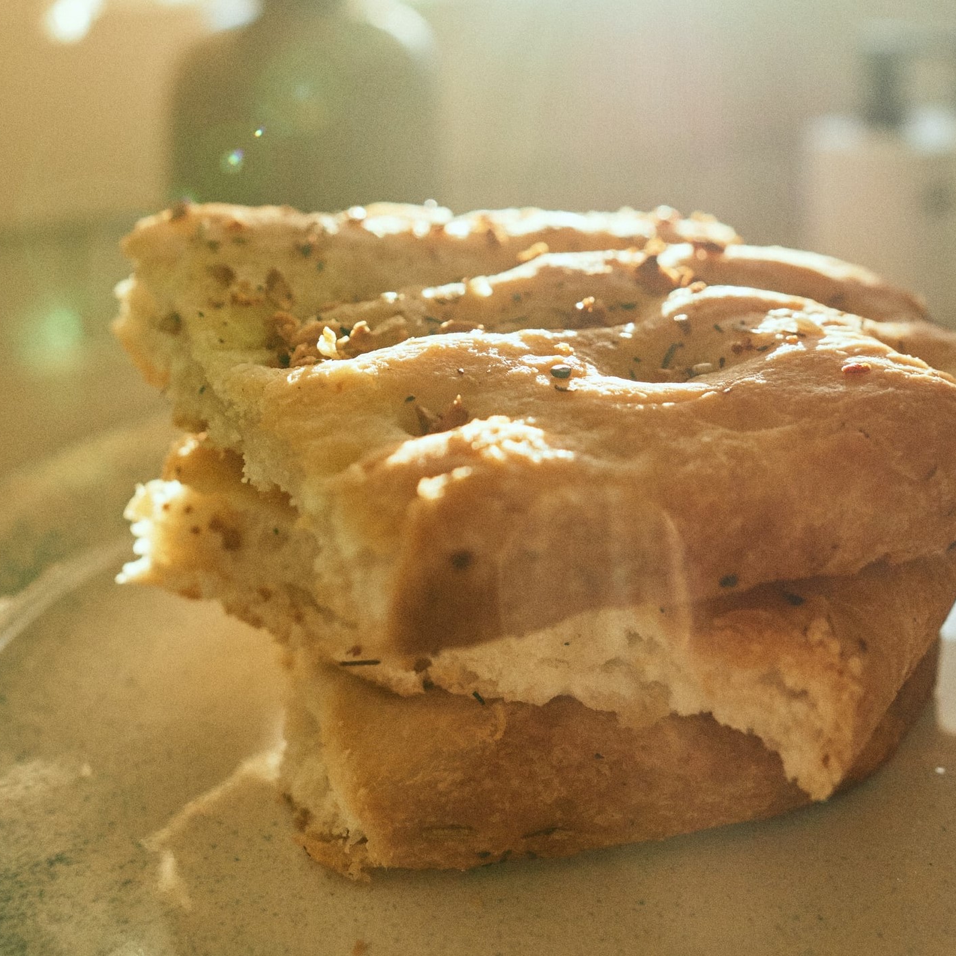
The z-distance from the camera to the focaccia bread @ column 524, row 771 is 27.1 cm.
